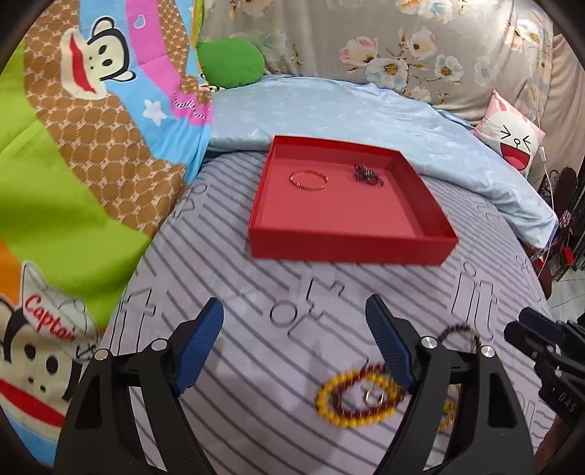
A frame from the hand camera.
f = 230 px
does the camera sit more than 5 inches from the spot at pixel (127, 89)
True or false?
True
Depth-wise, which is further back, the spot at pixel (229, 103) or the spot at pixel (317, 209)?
The spot at pixel (229, 103)
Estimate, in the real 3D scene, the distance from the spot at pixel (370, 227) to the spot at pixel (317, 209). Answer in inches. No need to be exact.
3 inches
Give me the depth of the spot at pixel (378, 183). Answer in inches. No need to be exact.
14 inches
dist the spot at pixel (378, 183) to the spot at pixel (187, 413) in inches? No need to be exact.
16 inches
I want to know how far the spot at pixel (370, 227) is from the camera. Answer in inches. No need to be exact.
11 inches
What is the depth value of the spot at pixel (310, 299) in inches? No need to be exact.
8 inches
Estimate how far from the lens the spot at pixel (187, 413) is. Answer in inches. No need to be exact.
5 inches
